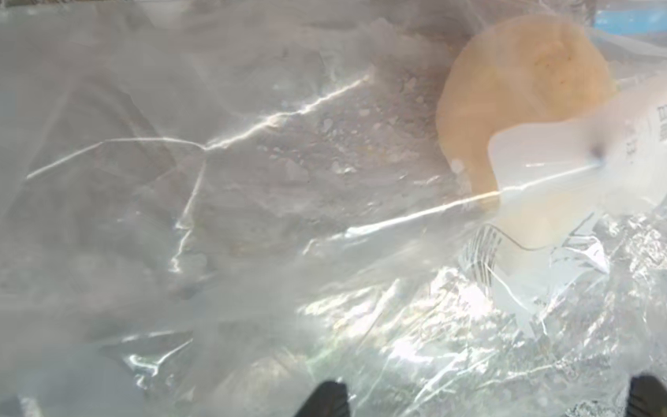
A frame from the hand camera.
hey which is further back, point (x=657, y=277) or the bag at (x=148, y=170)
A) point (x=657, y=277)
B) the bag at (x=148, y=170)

A) point (x=657, y=277)

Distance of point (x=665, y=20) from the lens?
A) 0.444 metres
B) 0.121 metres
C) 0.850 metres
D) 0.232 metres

D) 0.232 metres

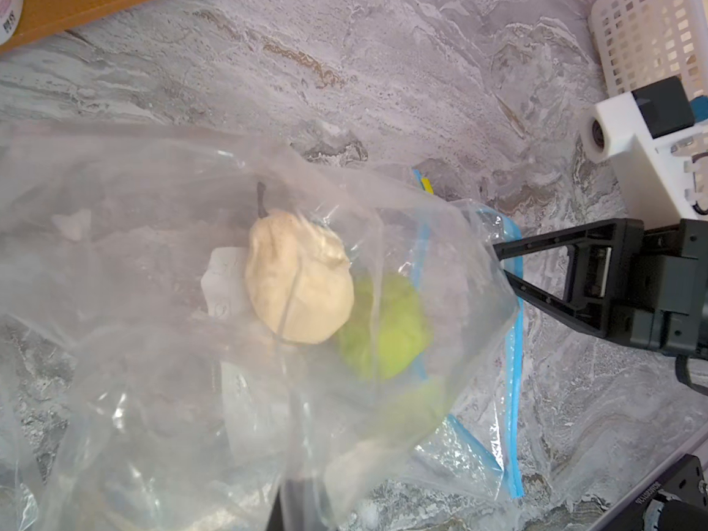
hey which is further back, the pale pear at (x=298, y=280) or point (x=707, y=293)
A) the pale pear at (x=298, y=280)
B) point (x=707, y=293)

B) point (x=707, y=293)

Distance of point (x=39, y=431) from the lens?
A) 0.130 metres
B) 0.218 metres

B) 0.218 metres

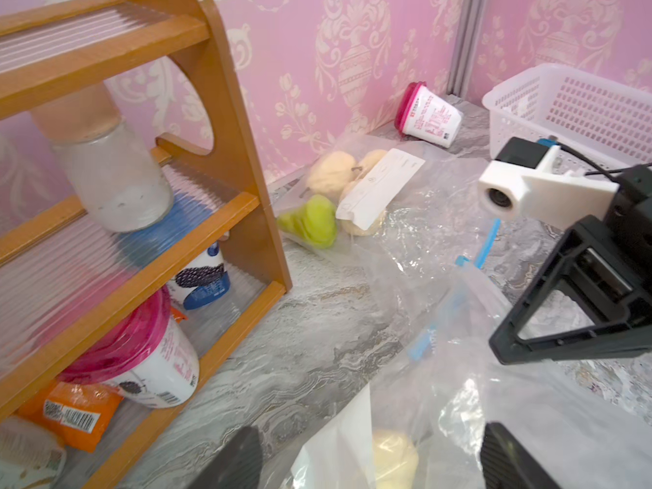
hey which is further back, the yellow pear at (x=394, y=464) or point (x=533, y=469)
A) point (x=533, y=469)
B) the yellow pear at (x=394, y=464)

B) the yellow pear at (x=394, y=464)

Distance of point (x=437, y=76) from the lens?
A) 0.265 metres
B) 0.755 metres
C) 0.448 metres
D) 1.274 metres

B) 0.755 metres

